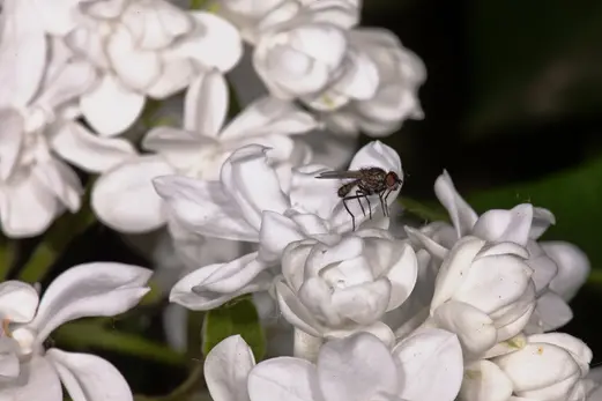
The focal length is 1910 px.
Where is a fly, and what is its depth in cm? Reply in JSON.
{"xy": [364, 187], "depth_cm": 13.8}
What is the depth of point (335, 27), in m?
0.15
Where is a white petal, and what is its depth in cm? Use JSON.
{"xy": [90, 294], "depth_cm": 13.8}
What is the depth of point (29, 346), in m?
0.14
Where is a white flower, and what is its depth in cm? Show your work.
Location: (260, 216)
Edge pixels: (172, 290), (396, 154)
Apparent size = sqrt((396 - 172)**2 + (290 - 154)**2) = 262 px
Actual size ~ 1.9 cm
Distance from the camera = focal length * actual size / apparent size = 1910 * 1.9 / 262 = 13.9 cm
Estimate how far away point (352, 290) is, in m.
0.13
